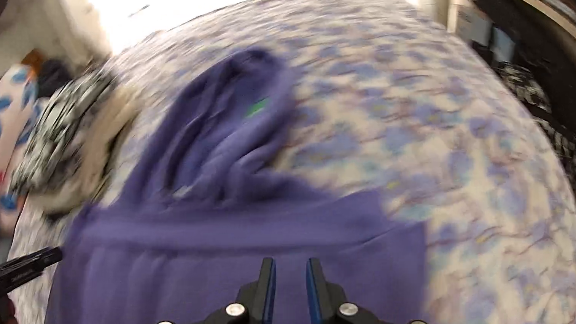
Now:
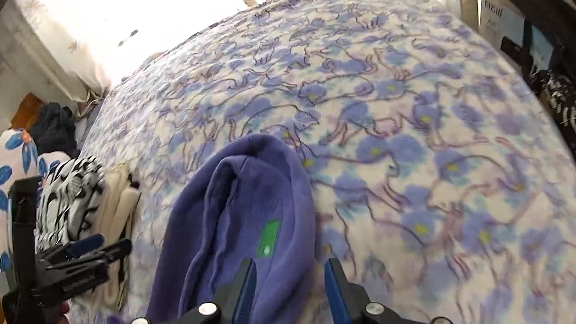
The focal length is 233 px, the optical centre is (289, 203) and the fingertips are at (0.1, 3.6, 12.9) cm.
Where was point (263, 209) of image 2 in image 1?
[255, 95]
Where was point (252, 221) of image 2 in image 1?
[245, 101]
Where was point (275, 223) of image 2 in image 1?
[263, 100]
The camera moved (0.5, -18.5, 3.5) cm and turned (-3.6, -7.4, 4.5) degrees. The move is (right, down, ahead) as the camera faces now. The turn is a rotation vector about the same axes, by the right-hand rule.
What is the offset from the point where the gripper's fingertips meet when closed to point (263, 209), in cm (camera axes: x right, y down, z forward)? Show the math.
Same point in image 1: (255, 95)
Lens distortion: too large to triangulate
Depth ~ 27.3 cm
Right of the camera = (x - centre x) * depth / focal length = (263 - 289) * 27.3 / 233 = -3.0 cm
Down from the camera = (y - centre y) * depth / focal length = (209 - 203) * 27.3 / 233 = 0.7 cm
Offset = (right, down, depth) - fingertips = (-3.0, 0.7, 27.3) - (0.1, 3.6, 12.9) = (-3.1, -2.9, 14.4) cm
Between the fingers? no
